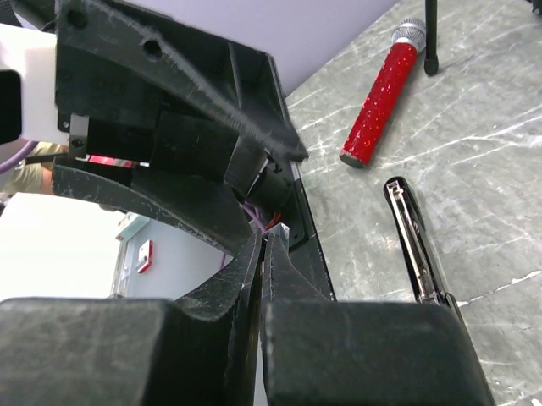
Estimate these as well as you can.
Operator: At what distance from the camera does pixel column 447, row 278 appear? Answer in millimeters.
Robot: 323 mm.
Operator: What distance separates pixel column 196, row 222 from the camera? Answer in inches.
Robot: 6.8 in.
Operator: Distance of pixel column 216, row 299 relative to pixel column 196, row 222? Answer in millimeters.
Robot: 99 mm.
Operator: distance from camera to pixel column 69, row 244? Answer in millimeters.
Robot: 835 mm.
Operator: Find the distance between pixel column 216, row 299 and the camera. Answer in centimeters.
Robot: 7.8 cm.
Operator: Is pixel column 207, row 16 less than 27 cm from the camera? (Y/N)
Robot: N.
